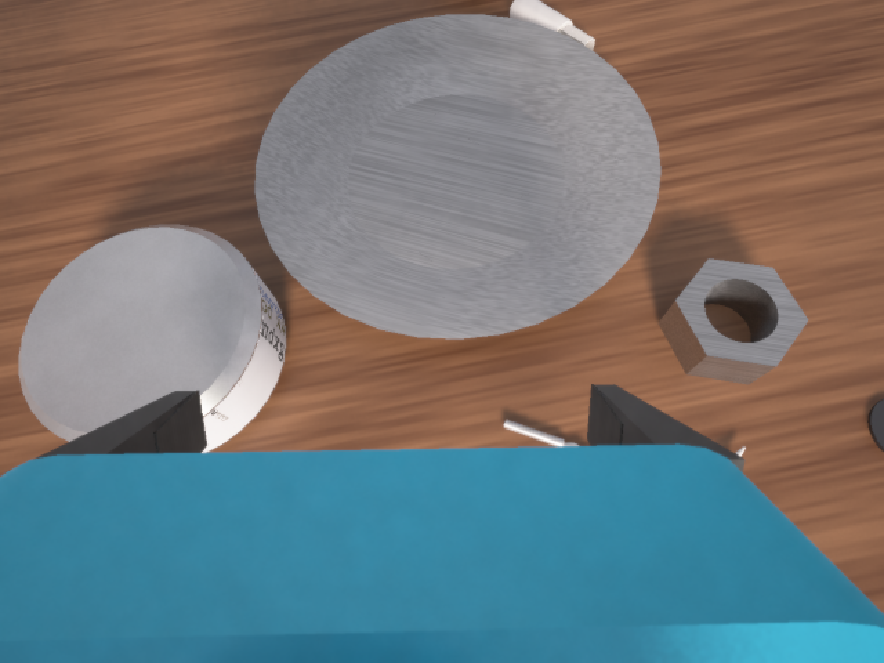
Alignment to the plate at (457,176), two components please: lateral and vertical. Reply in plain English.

For a straight-on approach to the plate, shift the end effector 2.2 cm to the right and 6.0 cm up.

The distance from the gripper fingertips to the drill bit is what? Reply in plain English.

From the end effector fingertips to the drill bit it is 6.5 cm.

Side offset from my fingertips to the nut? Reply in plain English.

The off-center distance of the nut from the gripper centerline is 12.9 cm to the right.

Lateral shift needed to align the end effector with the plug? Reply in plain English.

The side offset from the fingertips to the plug works out to 6.7 cm to the right.

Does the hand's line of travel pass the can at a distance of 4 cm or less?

No

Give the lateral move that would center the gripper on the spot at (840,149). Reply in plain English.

The horizontal offset in the image from the tool tip to the spot at (840,149) is 19.0 cm to the right.

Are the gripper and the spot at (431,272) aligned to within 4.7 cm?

Yes

